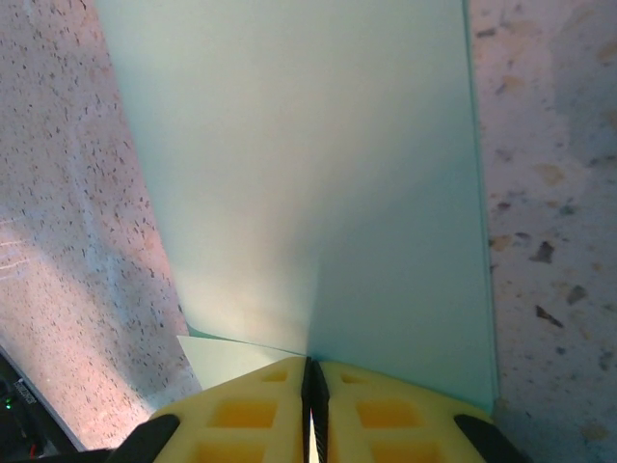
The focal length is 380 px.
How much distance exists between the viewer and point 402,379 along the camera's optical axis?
0.075 metres

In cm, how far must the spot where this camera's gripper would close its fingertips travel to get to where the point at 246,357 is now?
2.7

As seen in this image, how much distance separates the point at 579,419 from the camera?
0.058 m

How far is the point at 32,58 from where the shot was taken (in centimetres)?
14.3

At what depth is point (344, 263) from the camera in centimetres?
7.8

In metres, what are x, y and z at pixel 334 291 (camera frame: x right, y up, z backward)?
(0.005, -0.012, -0.082)

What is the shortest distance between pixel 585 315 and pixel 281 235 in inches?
2.27

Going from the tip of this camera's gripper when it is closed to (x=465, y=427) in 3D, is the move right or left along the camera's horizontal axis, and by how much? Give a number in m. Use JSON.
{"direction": "right", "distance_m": 0.022}

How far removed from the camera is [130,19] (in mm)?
99

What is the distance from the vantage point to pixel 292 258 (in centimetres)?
8.7

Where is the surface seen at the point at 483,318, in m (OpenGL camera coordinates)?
(0.029, -0.014, -0.063)

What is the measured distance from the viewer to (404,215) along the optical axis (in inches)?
2.61

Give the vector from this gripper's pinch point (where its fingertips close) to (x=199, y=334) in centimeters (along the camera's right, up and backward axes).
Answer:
(-3.8, 0.2, -3.2)

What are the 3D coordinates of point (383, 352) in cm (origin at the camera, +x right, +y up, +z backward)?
(1.5, -2.4, -7.8)

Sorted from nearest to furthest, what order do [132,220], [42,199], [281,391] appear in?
1. [281,391]
2. [132,220]
3. [42,199]

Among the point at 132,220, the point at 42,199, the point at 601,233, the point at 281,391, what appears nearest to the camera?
the point at 601,233

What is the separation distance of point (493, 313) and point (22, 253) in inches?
10.84

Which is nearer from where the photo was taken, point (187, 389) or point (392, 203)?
point (392, 203)

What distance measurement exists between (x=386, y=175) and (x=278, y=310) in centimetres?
4.7

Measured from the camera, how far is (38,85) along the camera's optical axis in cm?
14.7

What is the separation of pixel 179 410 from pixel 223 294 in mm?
47

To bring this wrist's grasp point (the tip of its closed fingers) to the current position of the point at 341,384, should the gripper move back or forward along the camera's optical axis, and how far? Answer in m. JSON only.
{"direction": "back", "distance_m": 0.020}

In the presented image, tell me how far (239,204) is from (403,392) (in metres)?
0.055

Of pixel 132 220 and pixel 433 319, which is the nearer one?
pixel 433 319

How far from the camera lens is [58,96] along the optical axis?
139 mm

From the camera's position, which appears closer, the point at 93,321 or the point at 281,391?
the point at 281,391
